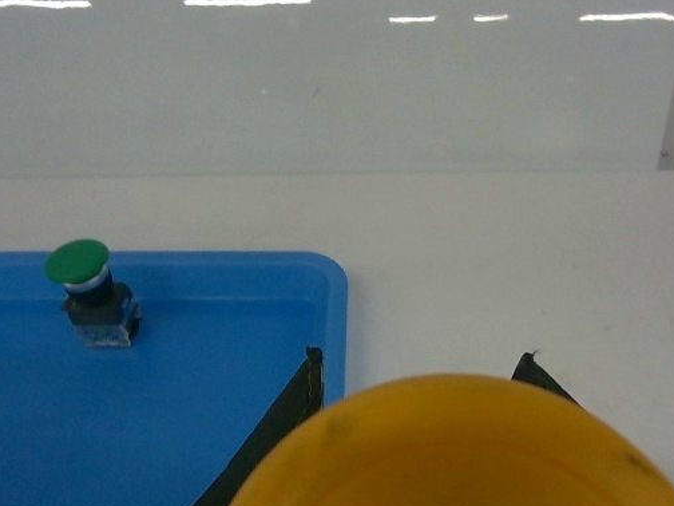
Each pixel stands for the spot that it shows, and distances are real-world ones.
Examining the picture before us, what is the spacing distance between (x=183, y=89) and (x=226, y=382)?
31.1 centimetres

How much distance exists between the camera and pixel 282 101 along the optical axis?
0.535m

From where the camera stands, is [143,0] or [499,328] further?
[143,0]

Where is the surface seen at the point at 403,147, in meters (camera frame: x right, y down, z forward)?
(0.069, -0.108, 0.551)

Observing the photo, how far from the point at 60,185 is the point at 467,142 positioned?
1.363ft

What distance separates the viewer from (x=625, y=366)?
360 mm

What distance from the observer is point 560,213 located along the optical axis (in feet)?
1.602

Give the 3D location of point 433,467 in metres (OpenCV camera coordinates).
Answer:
(0.012, 0.027, 0.065)

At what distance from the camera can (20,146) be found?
56.7 cm

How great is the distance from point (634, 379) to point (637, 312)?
0.066 m

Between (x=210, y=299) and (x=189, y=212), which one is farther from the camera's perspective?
(x=189, y=212)

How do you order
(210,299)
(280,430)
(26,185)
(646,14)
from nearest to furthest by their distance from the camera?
(280,430) < (210,299) < (646,14) < (26,185)

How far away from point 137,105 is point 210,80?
79 mm

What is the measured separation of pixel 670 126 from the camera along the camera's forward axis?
0.536 meters

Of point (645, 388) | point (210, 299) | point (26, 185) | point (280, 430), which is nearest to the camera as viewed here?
point (280, 430)

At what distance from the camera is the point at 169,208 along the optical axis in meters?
0.518

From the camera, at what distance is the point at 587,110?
531 millimetres

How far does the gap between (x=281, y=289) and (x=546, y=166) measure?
0.325 meters

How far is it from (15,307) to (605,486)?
451mm

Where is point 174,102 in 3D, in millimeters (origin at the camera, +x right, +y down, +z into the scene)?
(-160, -149, 540)

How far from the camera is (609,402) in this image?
1.115ft

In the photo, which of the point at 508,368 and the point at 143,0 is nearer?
the point at 508,368

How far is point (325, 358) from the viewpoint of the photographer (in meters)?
0.337
